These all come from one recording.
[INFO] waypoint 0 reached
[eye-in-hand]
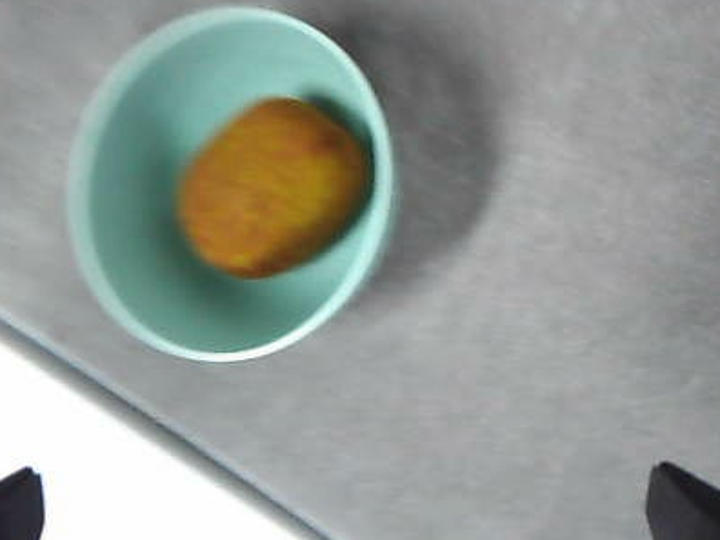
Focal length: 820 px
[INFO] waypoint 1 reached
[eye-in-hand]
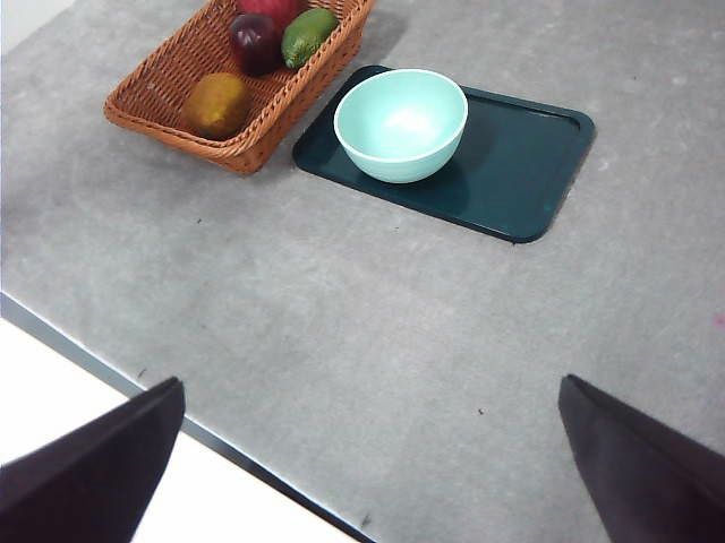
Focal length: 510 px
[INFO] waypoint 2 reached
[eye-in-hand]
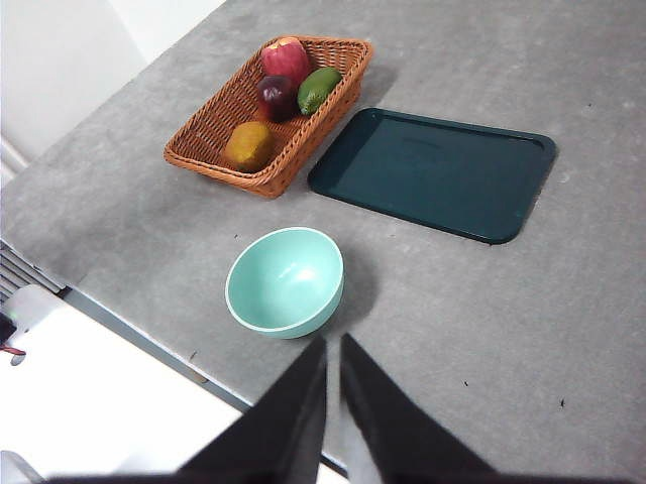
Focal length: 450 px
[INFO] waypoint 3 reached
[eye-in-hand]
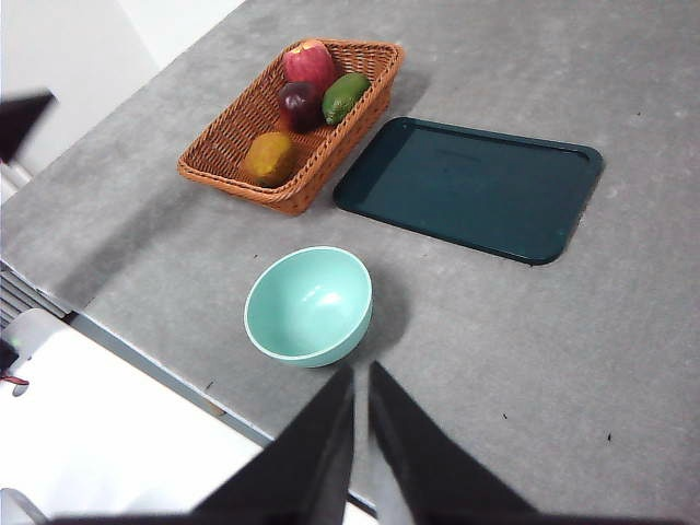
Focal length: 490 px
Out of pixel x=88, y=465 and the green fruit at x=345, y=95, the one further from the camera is the green fruit at x=345, y=95.
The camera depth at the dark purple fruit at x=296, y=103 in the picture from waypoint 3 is 63.1cm.
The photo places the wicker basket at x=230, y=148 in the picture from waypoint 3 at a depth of 65.8cm.
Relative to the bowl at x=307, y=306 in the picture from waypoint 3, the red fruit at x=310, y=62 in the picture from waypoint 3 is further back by 17.2cm.
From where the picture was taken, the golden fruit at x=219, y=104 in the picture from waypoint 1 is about 51.5cm away.
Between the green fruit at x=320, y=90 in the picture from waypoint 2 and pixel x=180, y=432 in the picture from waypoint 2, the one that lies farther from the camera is the green fruit at x=320, y=90 in the picture from waypoint 2.
